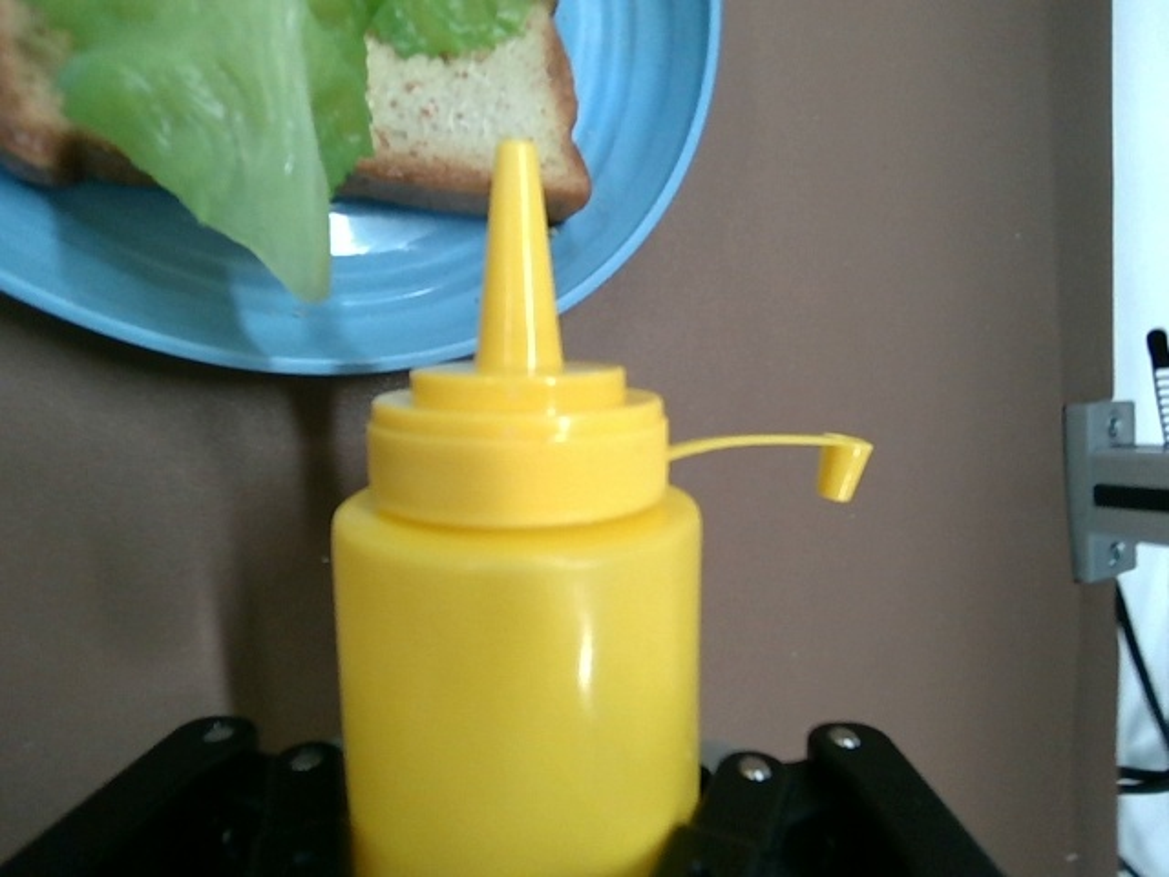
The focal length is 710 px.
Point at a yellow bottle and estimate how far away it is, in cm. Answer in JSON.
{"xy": [517, 543], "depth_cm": 8.1}
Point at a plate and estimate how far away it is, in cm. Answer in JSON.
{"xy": [115, 260], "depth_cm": 13.6}
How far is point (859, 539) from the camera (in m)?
0.257
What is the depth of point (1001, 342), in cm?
29.8
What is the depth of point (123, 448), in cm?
15.0
